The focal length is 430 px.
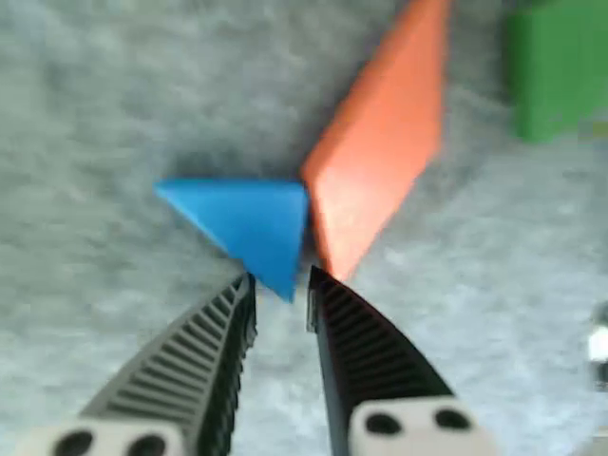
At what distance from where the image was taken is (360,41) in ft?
0.358

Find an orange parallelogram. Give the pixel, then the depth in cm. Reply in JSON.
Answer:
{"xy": [380, 162], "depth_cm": 11.6}

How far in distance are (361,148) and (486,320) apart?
0.107 meters

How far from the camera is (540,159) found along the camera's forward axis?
0.480ft

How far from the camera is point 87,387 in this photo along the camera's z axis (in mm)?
132

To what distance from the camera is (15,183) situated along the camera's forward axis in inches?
3.72

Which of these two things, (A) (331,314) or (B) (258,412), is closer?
(A) (331,314)

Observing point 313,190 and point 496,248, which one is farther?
point 496,248

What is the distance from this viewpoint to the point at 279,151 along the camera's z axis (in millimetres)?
115

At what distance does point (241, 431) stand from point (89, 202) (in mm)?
103

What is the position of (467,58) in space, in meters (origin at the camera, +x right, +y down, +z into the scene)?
(0.047, -0.045, 0.118)

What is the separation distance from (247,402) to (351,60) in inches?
4.58

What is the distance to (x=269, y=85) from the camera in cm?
10.6

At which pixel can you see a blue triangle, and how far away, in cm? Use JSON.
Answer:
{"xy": [249, 219], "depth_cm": 10.8}

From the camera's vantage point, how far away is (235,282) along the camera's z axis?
12.0 cm

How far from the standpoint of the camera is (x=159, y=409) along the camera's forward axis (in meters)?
0.079

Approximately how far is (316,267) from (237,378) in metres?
0.046

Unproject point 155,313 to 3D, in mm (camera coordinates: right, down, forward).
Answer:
(-40, 25, 124)

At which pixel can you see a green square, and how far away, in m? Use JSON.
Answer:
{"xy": [555, 71], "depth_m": 0.118}

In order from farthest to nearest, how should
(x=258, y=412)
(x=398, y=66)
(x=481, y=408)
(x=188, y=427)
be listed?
(x=481, y=408), (x=258, y=412), (x=398, y=66), (x=188, y=427)
